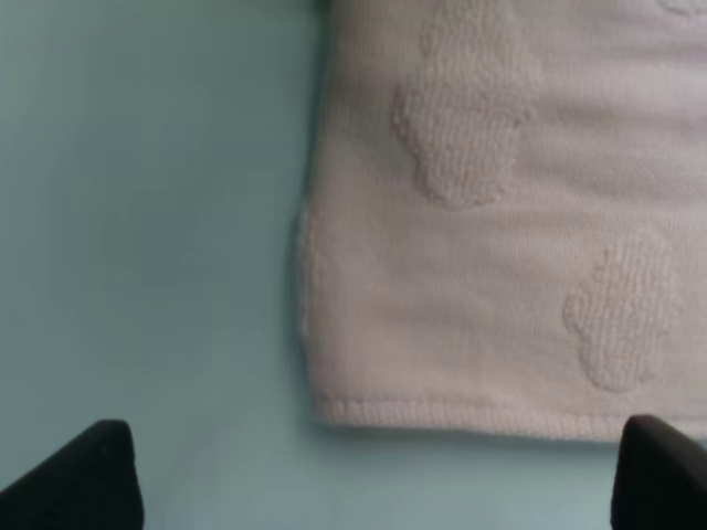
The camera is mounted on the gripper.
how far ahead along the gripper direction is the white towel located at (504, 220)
Around 4.2 centimeters
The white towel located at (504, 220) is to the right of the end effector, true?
Yes
